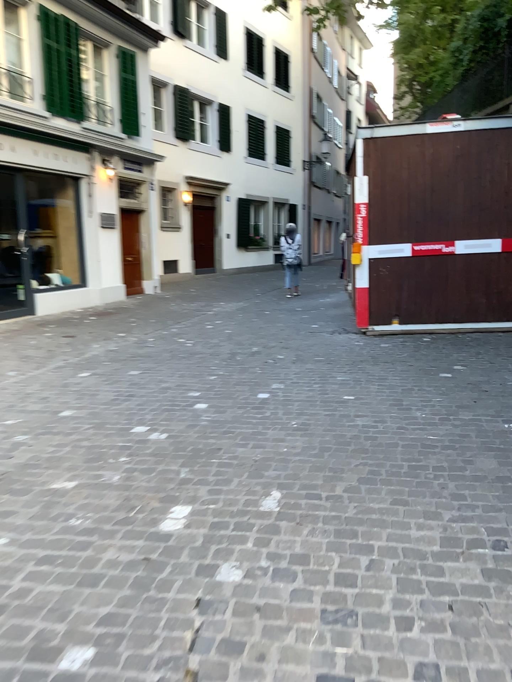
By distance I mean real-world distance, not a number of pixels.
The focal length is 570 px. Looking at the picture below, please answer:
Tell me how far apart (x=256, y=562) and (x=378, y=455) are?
1228 millimetres

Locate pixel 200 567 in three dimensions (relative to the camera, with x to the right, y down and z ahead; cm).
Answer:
(-20, 85, 207)

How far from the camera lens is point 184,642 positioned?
169 centimetres

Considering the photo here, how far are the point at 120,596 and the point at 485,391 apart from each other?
321cm

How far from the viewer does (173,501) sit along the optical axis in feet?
8.66

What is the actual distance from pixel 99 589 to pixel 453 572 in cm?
123

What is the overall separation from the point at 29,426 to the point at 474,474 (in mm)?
2856

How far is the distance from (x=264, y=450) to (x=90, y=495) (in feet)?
3.30

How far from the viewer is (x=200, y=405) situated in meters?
4.30

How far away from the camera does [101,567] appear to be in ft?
6.86

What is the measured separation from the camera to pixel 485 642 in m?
1.65

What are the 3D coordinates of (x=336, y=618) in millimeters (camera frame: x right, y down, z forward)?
(252, 886, 1771)

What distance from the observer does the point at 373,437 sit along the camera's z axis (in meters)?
3.41

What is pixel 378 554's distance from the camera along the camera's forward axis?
6.95 ft

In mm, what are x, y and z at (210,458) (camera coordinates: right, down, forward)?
(-248, 699, 3186)

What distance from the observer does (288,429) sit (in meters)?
3.65

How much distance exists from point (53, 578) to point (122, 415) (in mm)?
2081

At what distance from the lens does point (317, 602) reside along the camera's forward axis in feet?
6.07
